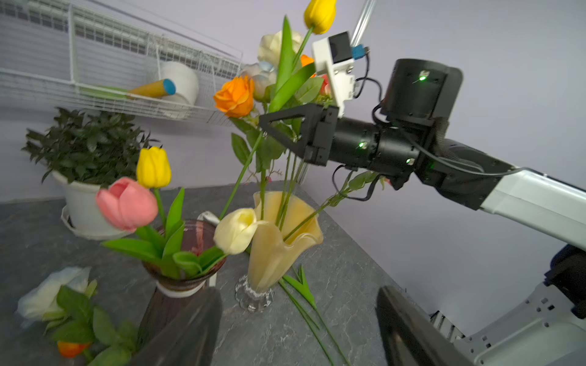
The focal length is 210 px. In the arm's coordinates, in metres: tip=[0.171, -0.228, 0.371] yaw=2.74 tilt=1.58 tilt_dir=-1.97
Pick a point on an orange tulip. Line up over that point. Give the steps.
Orange tulip: at (235, 101)
Going straight down, the gripper lands: below the picture
Gap right in the picture ≈ -0.105 m
Gap up in the picture ≈ 0.279 m
Picture right, in the arm's axes = (cos(yaw), sin(yaw)) = (cos(2.74), sin(2.74)) = (-0.920, 0.391)
Picture up, in the arm's axes = (-sin(yaw), cos(yaw)) = (-0.391, -0.920)
Move = gap right · picture right + gap up · picture up = -0.105 · (-0.920, 0.391) + 0.279 · (-0.391, -0.920) = (-0.012, -0.298) m
Target = tip + move = (0.171, -0.228) + (-0.012, -0.298) = (0.159, -0.526) m
Length of the move = √((-0.012)² + (-0.298)²) = 0.298 m
Already lined up (within 0.02 m)? 0.298 ≥ 0.02, so no
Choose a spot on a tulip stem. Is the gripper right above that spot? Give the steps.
Tulip stem: at (257, 142)
Going straight down, the gripper lands: below the picture
Gap right in the picture ≈ -0.054 m
Gap up in the picture ≈ 0.274 m
Picture right, in the arm's axes = (cos(yaw), sin(yaw)) = (cos(2.74), sin(2.74)) = (-0.920, 0.391)
Picture up, in the arm's axes = (-sin(yaw), cos(yaw)) = (-0.391, -0.920)
Move = gap right · picture right + gap up · picture up = -0.054 · (-0.920, 0.391) + 0.274 · (-0.391, -0.920) = (-0.057, -0.273) m
Target = tip + move = (0.171, -0.228) + (-0.057, -0.273) = (0.114, -0.501) m
Length of the move = √((-0.057)² + (-0.273)²) = 0.279 m
Lined up (within 0.02 m)? 0.279 ≥ 0.02, so no
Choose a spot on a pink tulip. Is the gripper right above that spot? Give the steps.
Pink tulip: at (127, 202)
Going straight down, the gripper lands: below the picture
Gap right in the picture ≈ -0.127 m
Gap up in the picture ≈ 0.079 m
Picture right, in the arm's axes = (cos(yaw), sin(yaw)) = (cos(2.74), sin(2.74)) = (-0.920, 0.391)
Picture up, in the arm's axes = (-sin(yaw), cos(yaw)) = (-0.391, -0.920)
Move = gap right · picture right + gap up · picture up = -0.127 · (-0.920, 0.391) + 0.079 · (-0.391, -0.920) = (0.086, -0.122) m
Target = tip + move = (0.171, -0.228) + (0.086, -0.122) = (0.257, -0.350) m
Length of the move = √(0.086² + (-0.122)²) = 0.149 m
Lined up (within 0.02 m)? 0.149 ≥ 0.02, so no
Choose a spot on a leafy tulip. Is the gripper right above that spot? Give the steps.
Leafy tulip: at (153, 168)
Going straight down, the gripper lands: below the picture
Gap right in the picture ≈ -0.147 m
Gap up in the picture ≈ 0.150 m
Picture right, in the arm's axes = (cos(yaw), sin(yaw)) = (cos(2.74), sin(2.74)) = (-0.920, 0.391)
Picture up, in the arm's axes = (-sin(yaw), cos(yaw)) = (-0.391, -0.920)
Move = gap right · picture right + gap up · picture up = -0.147 · (-0.920, 0.391) + 0.150 · (-0.391, -0.920) = (0.077, -0.195) m
Target = tip + move = (0.171, -0.228) + (0.077, -0.195) = (0.248, -0.423) m
Length of the move = √(0.077² + (-0.195)²) = 0.210 m
Lined up (within 0.02 m)? 0.210 ≥ 0.02, so no
